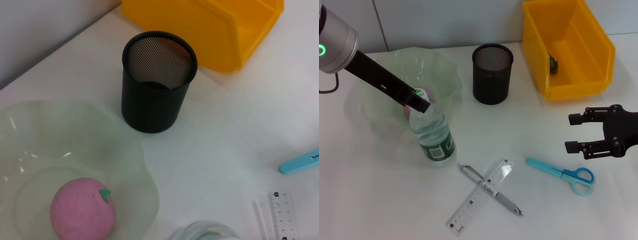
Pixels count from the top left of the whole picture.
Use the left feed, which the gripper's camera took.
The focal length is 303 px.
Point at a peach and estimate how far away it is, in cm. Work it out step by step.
Position in the image: (83, 208)
Edge pixels: (50, 208), (114, 208)
Span in pixels = 114 - 50 = 64 px
Physical span: about 6.3 cm
Depth = focal length * physical span / span in pixels = 303 * 6.3 / 64 = 29.8 cm
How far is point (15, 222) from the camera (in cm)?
33.2
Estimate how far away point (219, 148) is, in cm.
40.5
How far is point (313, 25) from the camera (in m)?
0.536
